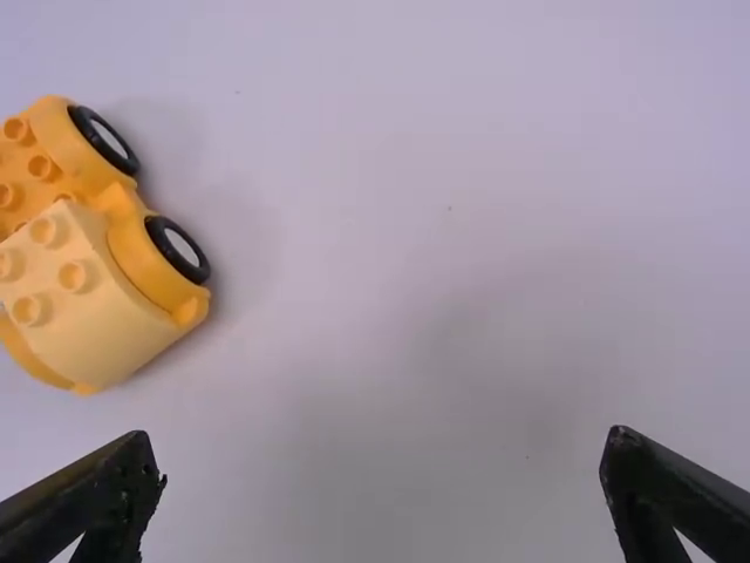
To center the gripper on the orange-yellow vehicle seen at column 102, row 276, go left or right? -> Left
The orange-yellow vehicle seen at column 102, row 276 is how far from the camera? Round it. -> 0.13 m
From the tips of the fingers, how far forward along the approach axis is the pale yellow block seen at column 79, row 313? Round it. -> 0.04 m
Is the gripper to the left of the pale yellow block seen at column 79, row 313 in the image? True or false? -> False
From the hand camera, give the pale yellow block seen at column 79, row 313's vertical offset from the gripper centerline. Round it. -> 0.01 m up
